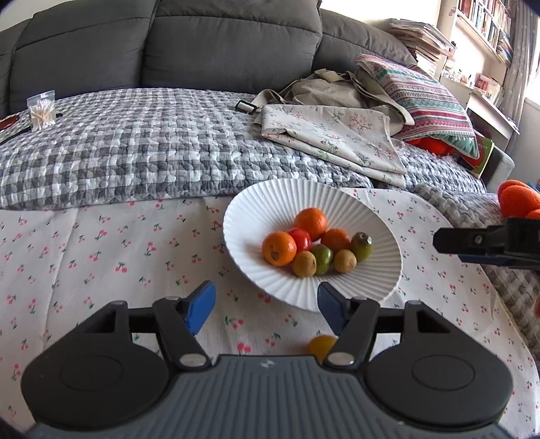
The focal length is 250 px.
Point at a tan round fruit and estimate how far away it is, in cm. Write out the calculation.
Position in the image: (344, 259)
Edges: (345, 249), (345, 273)
Apparent size = 273 − 249 = 24 px
Physical size ≈ 2.6 cm
Depth = focal length × physical size ÷ apparent size = 250 × 2.6 ÷ 24 = 27.1 cm
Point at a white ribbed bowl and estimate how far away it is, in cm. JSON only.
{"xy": [265, 208], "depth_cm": 32.2}
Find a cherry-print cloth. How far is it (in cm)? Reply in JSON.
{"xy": [72, 261], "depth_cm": 23.0}
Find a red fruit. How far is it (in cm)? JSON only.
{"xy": [300, 236], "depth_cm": 27.7}
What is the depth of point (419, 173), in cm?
50.4
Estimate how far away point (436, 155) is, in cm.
62.9
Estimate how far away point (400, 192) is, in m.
0.431
